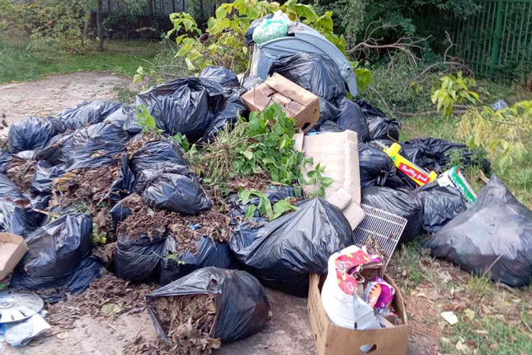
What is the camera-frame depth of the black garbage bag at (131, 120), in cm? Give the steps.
Edges: (131, 108), (139, 132)
Actual size across the view ≈ 18.5 cm
Size in pixels = √((139 - 131)² + (132 - 108)²) = 25 px
Focal length ≈ 500 px
Depth = focal length · actual size / size in pixels = 500 · 18.5 / 25 = 370.0 cm
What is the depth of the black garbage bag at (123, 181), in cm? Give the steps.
Edges: (128, 155), (112, 203)
Actual size across the view ≈ 31.9 cm
Size in pixels = √((128 - 112)² + (203 - 155)²) = 51 px
Depth = focal length · actual size / size in pixels = 500 · 31.9 / 51 = 312.7 cm
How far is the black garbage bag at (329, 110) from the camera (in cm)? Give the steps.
Edges: (319, 97), (319, 127)
Actual size across the view ≈ 25.9 cm
Size in pixels = 127 - 97 = 30 px
Depth = focal length · actual size / size in pixels = 500 · 25.9 / 30 = 431.7 cm
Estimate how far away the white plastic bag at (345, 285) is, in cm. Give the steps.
Edges: (349, 246), (363, 329)
Actual size across the view ≈ 38.3 cm
Size in pixels = √((363 - 349)² + (329 - 246)²) = 84 px
Depth = focal length · actual size / size in pixels = 500 · 38.3 / 84 = 228.0 cm
